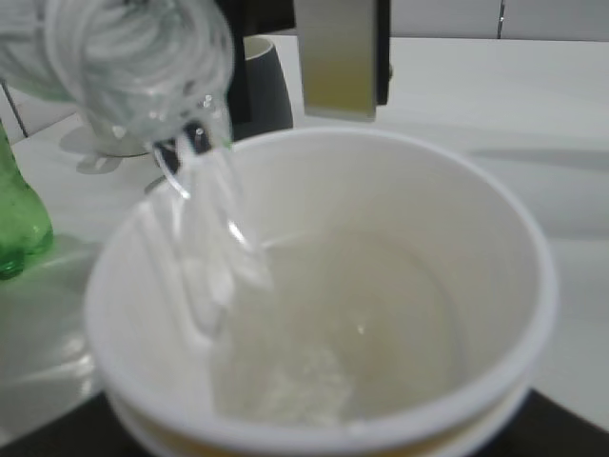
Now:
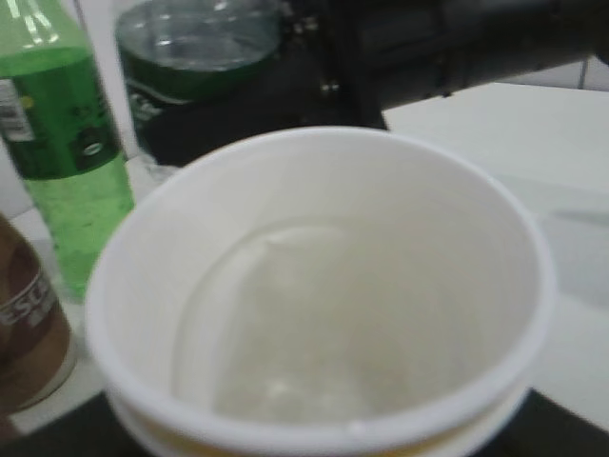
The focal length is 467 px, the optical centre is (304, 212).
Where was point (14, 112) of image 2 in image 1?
out of view
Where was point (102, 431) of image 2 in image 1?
on the gripper
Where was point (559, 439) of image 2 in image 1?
on the gripper
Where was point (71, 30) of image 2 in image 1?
out of view
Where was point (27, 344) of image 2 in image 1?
out of view
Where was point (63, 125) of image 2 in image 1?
out of view
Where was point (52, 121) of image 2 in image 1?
out of view
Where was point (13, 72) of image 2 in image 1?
out of view
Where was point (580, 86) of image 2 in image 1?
[497, 35]
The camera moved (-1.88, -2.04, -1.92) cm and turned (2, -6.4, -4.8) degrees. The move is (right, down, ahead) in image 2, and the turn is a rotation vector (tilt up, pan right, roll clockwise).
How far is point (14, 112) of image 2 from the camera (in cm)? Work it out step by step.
In image 1: out of view, so can't triangulate
Depth: about 24.2 cm
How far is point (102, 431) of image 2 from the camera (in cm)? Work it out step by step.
In image 1: it moves with the camera, so can't triangulate
Depth: about 7.1 cm
